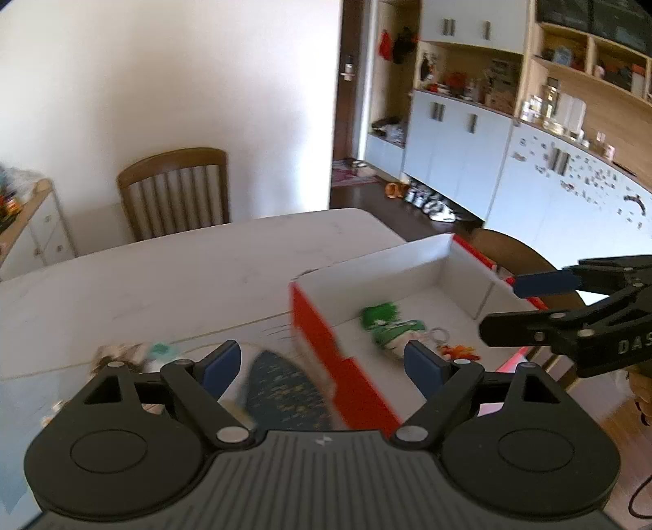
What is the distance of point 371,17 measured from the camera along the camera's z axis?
2118 mm

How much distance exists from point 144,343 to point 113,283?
0.642 feet

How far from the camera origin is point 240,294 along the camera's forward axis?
1.546 ft

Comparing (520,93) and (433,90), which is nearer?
(520,93)

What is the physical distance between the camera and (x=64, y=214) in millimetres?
914

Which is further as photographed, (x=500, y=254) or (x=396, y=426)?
(x=500, y=254)

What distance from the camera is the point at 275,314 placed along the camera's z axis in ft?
1.457

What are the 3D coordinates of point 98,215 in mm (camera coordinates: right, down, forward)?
(-942, -241, 1005)

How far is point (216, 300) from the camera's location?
1.498ft

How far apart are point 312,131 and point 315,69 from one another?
0.292m

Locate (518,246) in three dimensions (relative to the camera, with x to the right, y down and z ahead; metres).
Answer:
(0.448, -0.062, 0.600)

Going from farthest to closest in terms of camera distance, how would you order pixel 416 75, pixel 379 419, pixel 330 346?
pixel 416 75
pixel 330 346
pixel 379 419

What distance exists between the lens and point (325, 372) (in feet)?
1.053

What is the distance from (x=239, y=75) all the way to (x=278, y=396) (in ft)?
3.764

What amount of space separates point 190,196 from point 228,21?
2.387 ft

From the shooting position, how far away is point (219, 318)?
1.403ft

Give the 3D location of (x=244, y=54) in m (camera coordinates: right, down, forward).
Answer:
(-0.308, -0.845, 0.928)

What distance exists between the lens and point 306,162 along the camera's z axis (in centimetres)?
135.1

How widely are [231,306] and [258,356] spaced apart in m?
0.105

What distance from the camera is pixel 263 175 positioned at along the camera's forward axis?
129.1 cm

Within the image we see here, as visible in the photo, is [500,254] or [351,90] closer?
[500,254]

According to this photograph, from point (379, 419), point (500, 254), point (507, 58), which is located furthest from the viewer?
point (507, 58)

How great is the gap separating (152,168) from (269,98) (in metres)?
0.543
